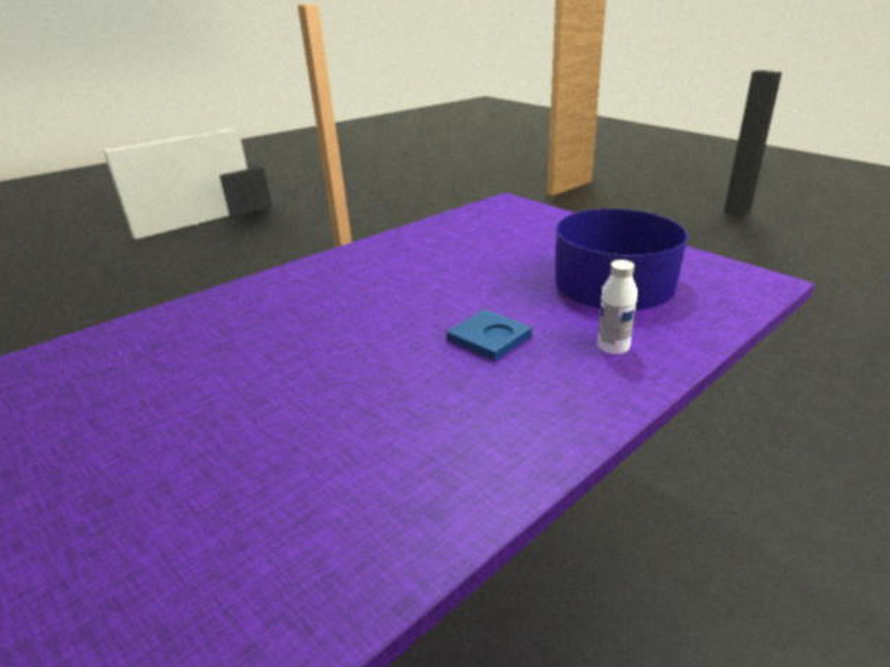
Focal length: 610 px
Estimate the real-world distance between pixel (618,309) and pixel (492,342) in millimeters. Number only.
187

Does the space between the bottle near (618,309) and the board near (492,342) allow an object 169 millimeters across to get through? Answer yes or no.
no

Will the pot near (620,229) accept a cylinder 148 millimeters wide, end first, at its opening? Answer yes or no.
yes

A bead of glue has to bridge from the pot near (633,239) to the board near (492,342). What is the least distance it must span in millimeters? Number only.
140

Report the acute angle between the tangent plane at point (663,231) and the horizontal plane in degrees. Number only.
88

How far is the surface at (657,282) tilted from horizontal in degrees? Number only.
87

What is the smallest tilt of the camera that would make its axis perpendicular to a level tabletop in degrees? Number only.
60

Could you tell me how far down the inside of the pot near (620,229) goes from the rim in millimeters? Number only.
94

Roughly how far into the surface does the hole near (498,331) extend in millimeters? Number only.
6

